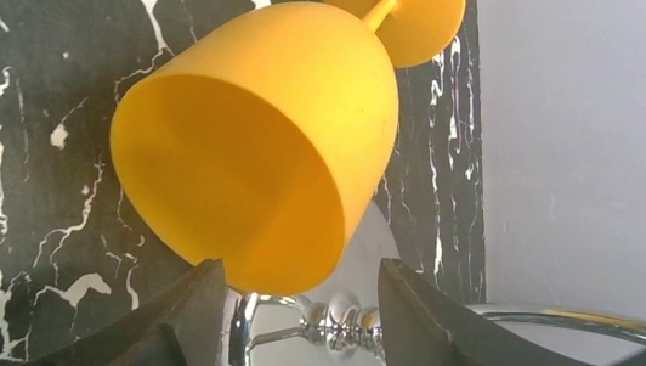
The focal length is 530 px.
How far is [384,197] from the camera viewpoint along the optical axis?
333 mm

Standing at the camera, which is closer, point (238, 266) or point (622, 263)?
point (238, 266)

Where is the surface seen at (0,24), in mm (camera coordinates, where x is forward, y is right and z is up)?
(148, -92, 45)

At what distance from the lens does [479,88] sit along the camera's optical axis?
1.655 ft

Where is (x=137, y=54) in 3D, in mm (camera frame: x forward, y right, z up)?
(186, -66, 46)

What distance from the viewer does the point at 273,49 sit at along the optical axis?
0.15 metres

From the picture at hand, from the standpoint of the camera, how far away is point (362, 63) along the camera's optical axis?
166 millimetres

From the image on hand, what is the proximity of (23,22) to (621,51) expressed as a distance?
0.45 meters

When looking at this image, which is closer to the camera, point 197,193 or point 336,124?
point 336,124

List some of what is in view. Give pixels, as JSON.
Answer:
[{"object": "orange glass", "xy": [265, 148]}]

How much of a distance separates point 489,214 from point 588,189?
86mm

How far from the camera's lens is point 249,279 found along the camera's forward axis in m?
0.18

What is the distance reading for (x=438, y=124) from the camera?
1.363 ft

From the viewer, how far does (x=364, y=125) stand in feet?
0.51

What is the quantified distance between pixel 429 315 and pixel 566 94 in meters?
0.43

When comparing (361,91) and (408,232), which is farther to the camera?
(408,232)

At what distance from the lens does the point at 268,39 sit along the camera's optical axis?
5.88 inches

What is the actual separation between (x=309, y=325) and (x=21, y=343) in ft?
0.38
